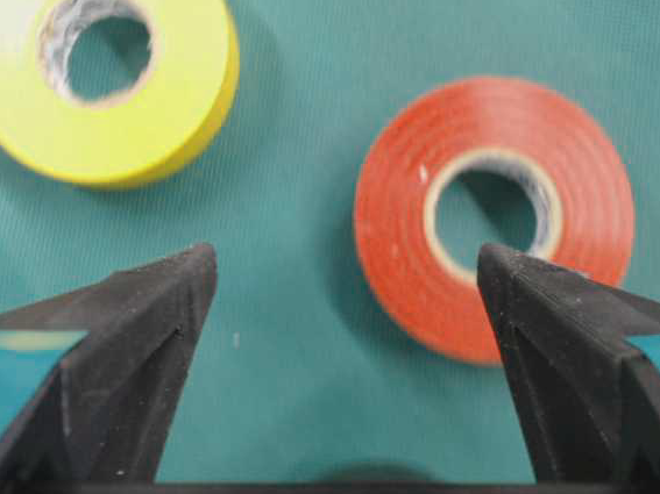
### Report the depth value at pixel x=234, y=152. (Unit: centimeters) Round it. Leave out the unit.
22

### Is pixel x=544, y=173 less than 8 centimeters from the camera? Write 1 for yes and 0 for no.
0

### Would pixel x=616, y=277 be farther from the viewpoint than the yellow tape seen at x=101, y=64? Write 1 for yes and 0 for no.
0

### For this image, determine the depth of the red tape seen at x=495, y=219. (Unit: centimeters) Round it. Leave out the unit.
22

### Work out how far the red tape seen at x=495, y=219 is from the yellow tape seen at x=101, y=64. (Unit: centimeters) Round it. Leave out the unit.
13

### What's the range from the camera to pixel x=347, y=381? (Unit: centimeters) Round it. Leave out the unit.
22

